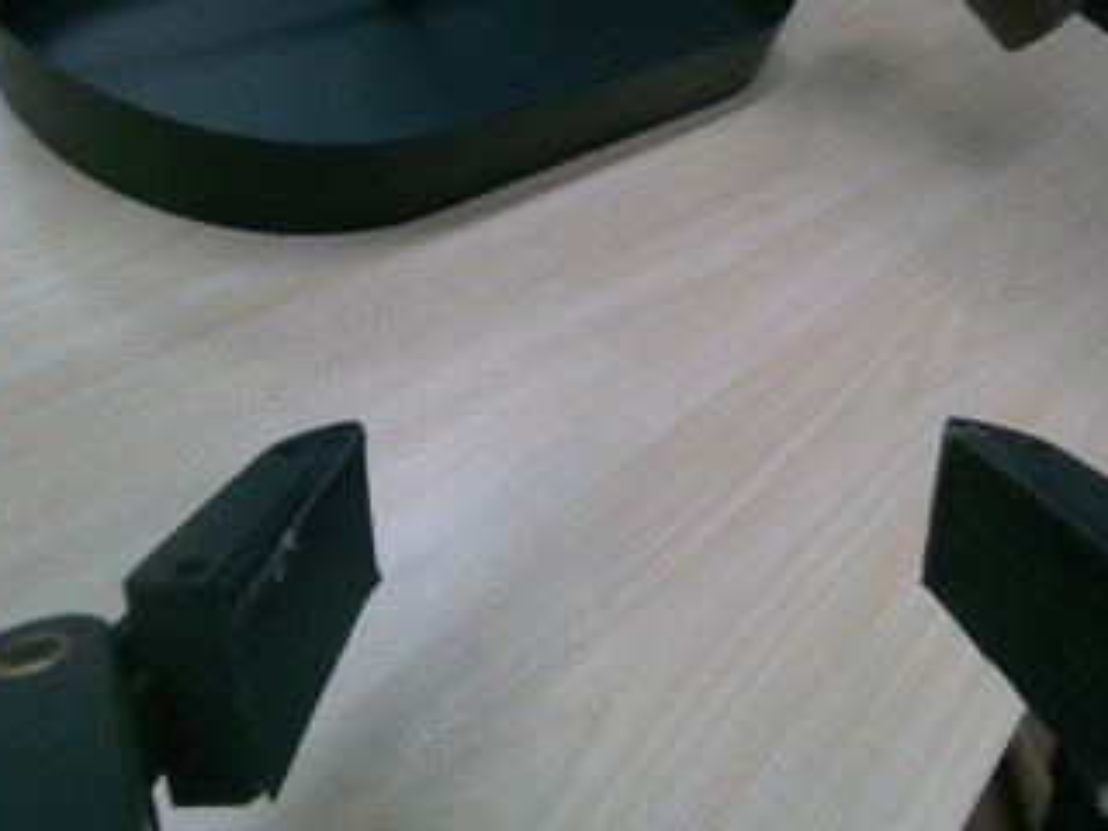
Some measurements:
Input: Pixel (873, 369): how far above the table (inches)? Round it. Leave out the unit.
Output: 0
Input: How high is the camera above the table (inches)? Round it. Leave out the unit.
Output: 6
